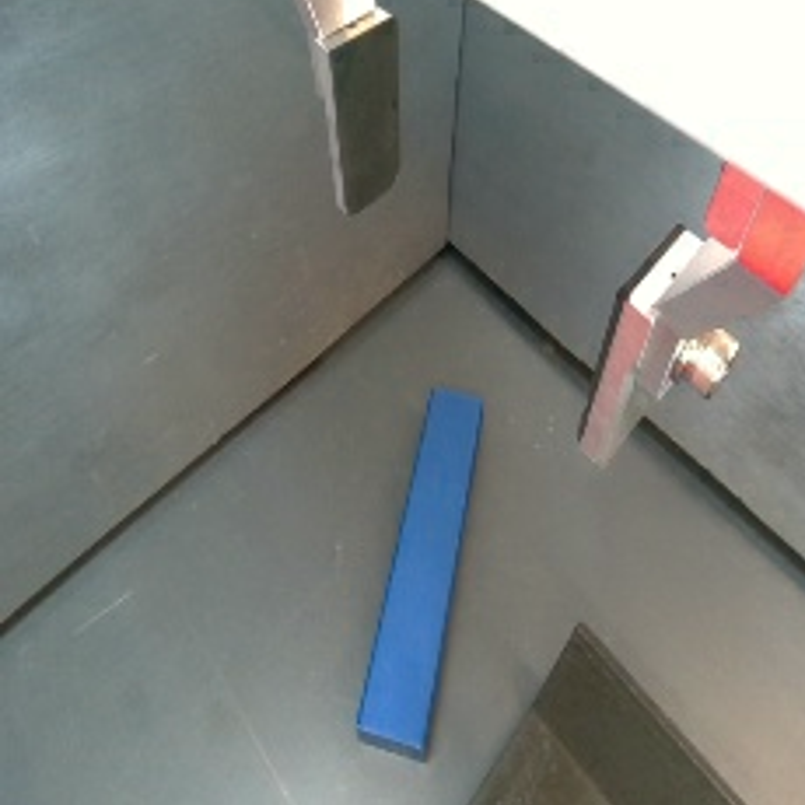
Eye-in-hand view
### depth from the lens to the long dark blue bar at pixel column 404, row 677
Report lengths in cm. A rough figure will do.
It's 25 centimetres away.

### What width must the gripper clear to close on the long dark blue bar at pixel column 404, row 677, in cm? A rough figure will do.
It measures about 3 centimetres.

